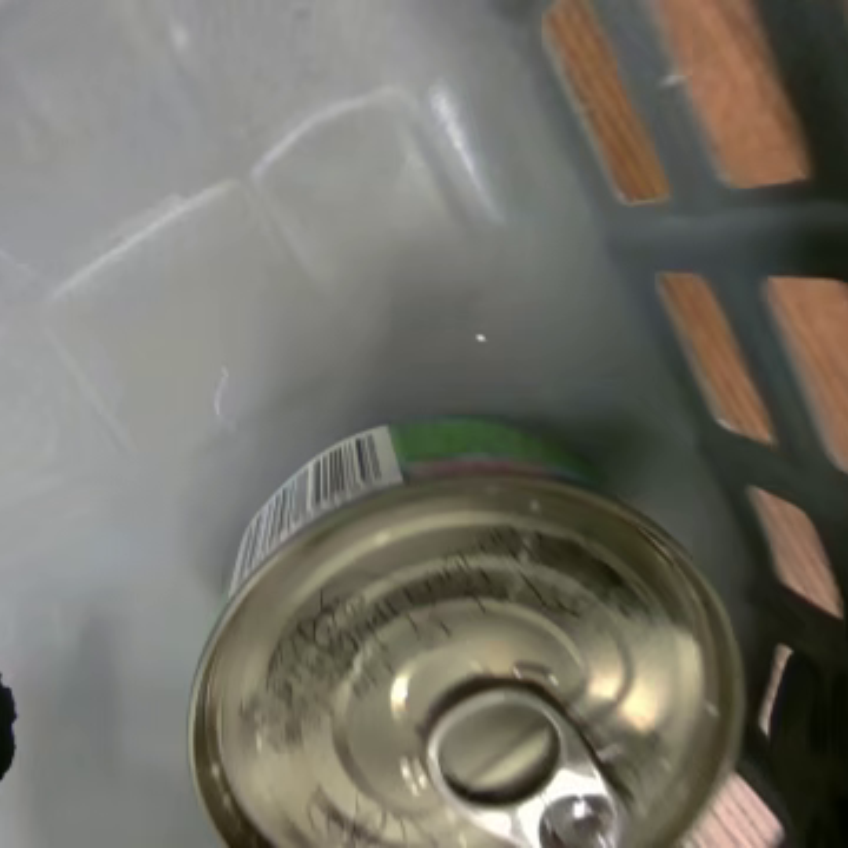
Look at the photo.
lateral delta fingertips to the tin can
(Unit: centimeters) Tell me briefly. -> From here, 1.1 cm right.
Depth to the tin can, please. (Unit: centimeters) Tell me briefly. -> Its depth is about 10.0 cm.
